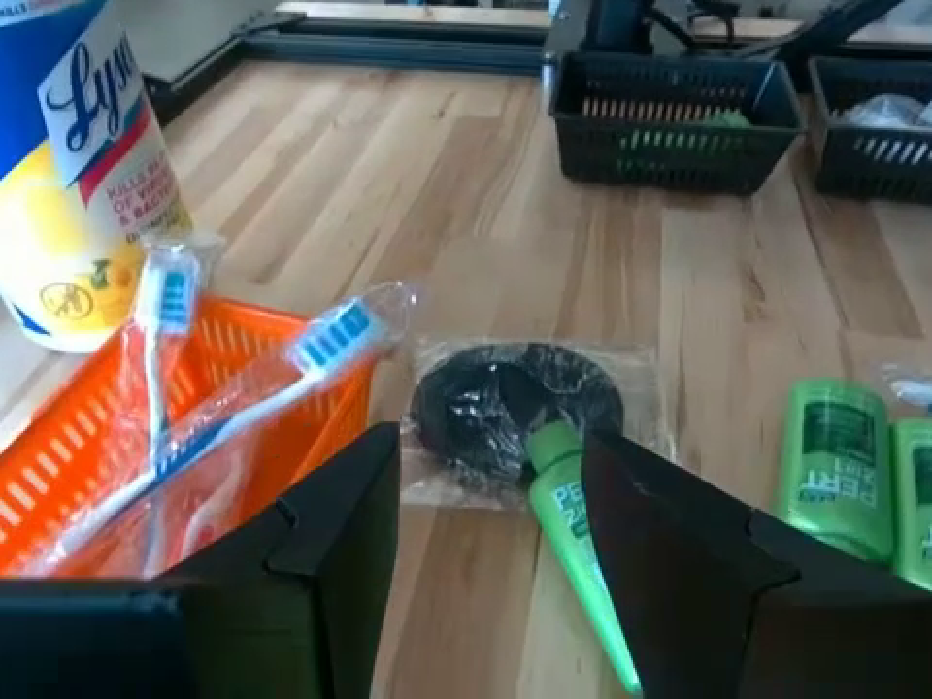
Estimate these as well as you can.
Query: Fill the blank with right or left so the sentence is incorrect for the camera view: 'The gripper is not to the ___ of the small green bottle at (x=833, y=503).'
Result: left
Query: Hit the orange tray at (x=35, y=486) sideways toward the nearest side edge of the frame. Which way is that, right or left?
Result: left
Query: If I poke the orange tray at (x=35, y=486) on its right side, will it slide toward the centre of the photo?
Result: no
